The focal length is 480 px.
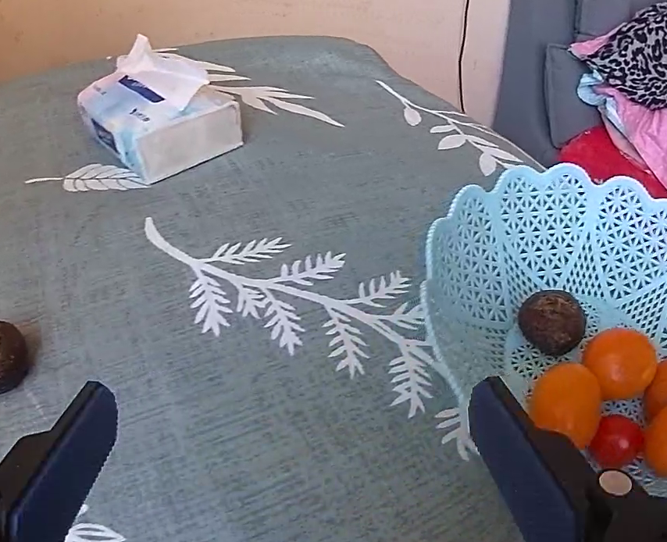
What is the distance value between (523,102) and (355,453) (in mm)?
1527

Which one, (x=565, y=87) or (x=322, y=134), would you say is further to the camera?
(x=565, y=87)

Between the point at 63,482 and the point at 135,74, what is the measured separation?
36.6cm

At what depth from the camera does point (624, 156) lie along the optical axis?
1197 millimetres

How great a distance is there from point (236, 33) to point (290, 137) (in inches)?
33.10

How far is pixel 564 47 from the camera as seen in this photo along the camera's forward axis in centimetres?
125.0

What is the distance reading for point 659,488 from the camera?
0.16 metres

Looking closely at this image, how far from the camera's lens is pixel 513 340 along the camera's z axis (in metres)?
0.25

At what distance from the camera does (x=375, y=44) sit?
1.24m

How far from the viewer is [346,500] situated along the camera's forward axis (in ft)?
0.60

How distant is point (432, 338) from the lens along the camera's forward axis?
18.5cm

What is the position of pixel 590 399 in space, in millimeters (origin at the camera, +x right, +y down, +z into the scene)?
(114, 57, 186)

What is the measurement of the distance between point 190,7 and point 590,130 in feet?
3.93

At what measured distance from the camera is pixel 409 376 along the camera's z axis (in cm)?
23.1

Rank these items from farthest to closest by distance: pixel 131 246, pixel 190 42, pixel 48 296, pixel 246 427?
pixel 190 42 → pixel 131 246 → pixel 48 296 → pixel 246 427

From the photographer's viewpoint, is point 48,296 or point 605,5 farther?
point 605,5

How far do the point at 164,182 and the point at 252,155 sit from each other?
0.07m

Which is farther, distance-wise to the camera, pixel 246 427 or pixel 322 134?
pixel 322 134

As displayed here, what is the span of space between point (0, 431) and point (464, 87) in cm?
157.5

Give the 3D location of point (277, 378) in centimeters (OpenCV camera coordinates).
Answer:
(-2.6, 5.1, 22.4)

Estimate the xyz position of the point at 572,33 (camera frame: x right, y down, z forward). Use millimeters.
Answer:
(809, -767, 1307)

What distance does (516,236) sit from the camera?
0.884ft

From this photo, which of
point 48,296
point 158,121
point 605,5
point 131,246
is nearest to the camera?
point 48,296
